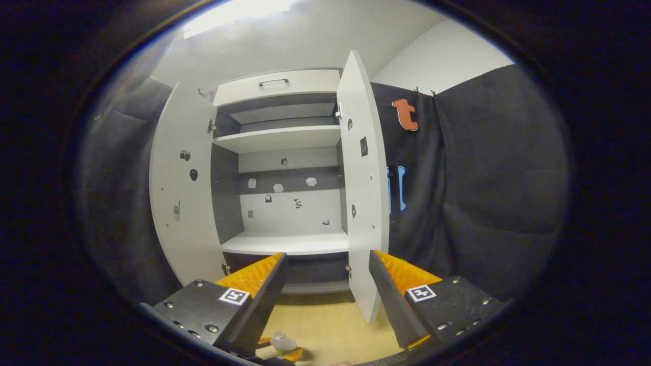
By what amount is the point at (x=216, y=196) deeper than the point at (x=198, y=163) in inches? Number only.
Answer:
4.8
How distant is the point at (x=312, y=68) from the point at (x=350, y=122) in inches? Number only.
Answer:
15.8
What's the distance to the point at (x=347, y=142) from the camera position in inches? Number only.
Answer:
16.6
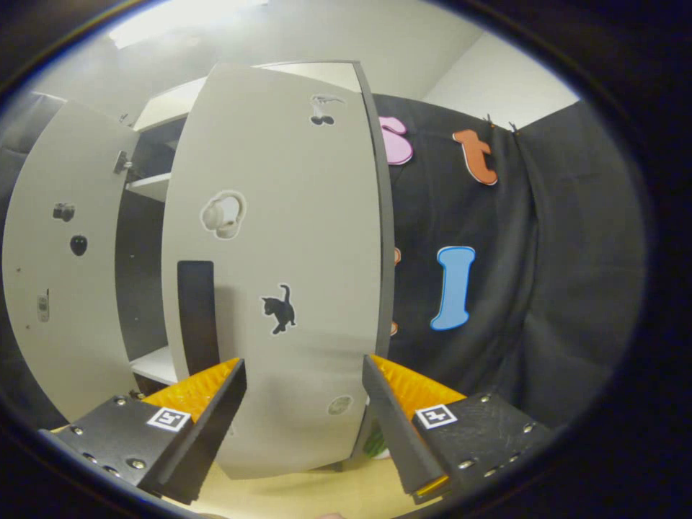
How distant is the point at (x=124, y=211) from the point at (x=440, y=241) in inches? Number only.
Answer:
33.2
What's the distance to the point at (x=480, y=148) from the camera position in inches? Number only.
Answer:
28.2
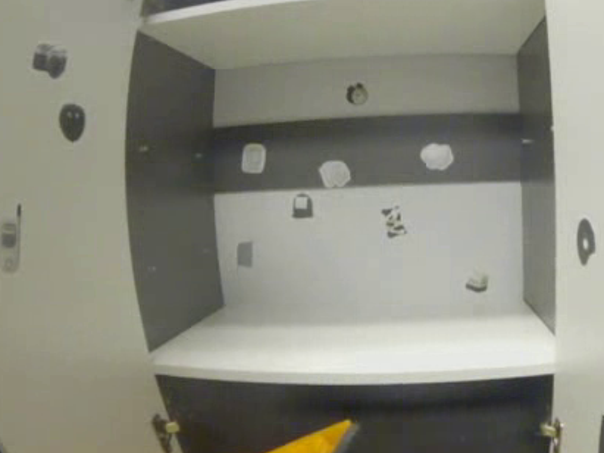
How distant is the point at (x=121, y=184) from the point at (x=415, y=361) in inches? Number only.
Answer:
15.4
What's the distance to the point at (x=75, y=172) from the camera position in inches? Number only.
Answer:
16.2
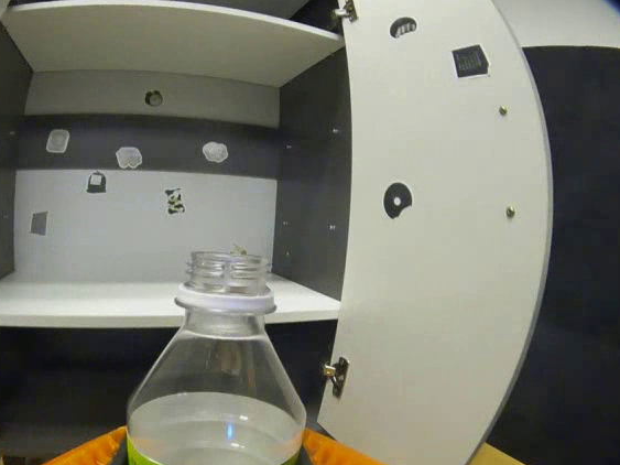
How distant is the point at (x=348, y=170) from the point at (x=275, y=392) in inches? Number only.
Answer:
15.9
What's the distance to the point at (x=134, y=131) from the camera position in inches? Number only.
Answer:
21.2
